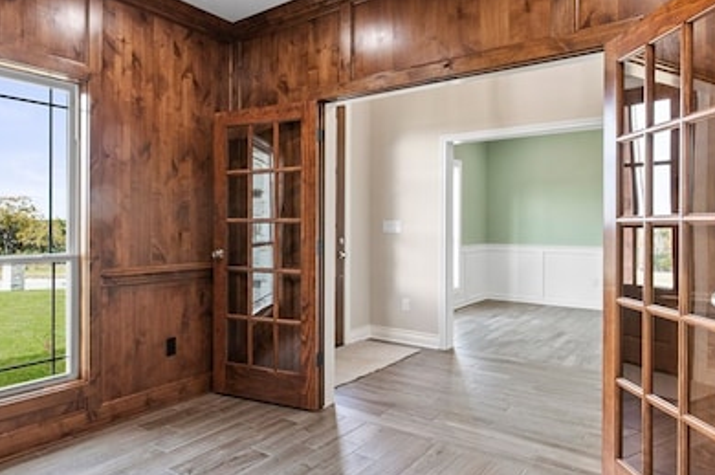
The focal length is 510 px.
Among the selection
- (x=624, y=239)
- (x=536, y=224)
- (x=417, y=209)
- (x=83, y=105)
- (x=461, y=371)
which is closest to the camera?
(x=624, y=239)

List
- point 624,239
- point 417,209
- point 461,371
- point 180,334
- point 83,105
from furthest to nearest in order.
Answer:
point 417,209, point 461,371, point 180,334, point 83,105, point 624,239

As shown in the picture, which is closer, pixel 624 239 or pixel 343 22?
pixel 624 239

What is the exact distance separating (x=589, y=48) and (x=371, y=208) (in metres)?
3.27

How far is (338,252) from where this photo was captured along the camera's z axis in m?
5.23

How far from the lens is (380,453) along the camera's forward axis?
2.84m

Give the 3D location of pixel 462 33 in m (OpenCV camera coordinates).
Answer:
(0.54, -1.10, 2.88)

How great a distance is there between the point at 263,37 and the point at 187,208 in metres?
1.35

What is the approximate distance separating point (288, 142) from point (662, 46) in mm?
2098

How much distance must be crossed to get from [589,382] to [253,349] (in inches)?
103

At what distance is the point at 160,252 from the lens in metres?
3.31

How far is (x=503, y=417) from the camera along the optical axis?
11.4ft

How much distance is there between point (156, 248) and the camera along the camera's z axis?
10.8 feet

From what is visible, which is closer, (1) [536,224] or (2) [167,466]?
(2) [167,466]

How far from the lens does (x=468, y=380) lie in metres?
4.24

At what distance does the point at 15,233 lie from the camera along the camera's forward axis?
3133 millimetres

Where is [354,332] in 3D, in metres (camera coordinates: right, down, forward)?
(-0.07, 0.99, 5.39)

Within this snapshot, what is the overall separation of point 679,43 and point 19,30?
9.85ft

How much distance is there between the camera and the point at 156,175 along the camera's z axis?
3269mm

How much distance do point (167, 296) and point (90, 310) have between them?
591 millimetres

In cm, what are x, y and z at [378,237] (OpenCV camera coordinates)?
(18, 0, 559)

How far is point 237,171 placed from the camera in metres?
3.58

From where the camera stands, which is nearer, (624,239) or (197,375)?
(624,239)
